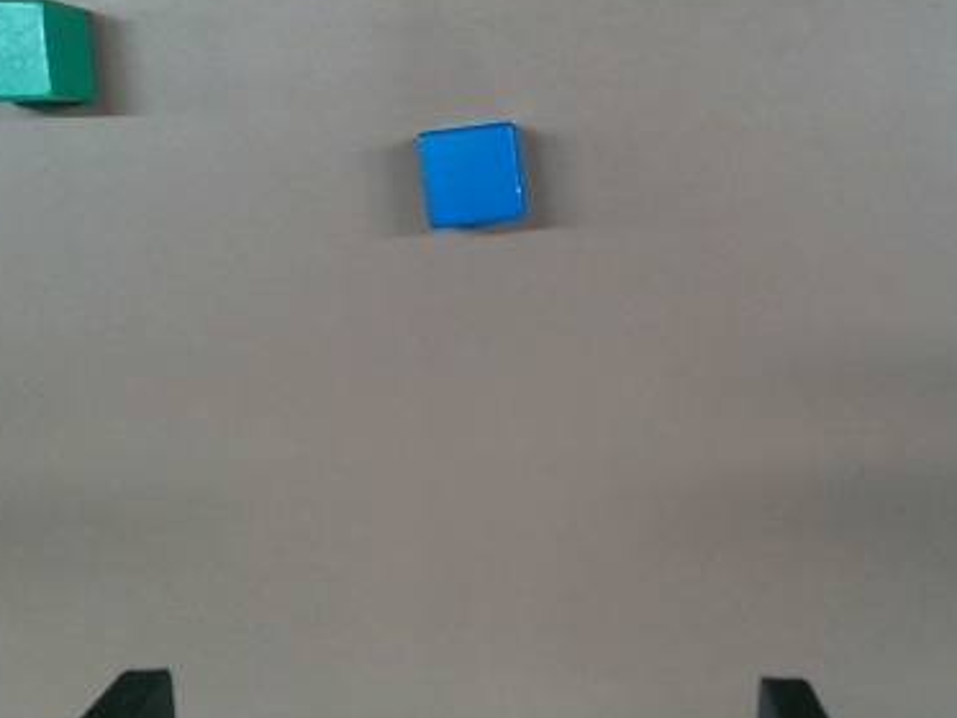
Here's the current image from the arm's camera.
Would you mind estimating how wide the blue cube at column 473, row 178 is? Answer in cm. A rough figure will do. 5 centimetres
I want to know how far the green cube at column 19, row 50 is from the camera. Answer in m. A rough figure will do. 0.49 metres
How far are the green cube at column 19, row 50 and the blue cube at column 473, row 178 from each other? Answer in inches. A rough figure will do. 9 inches
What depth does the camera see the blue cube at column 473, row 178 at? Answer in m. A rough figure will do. 0.51 metres
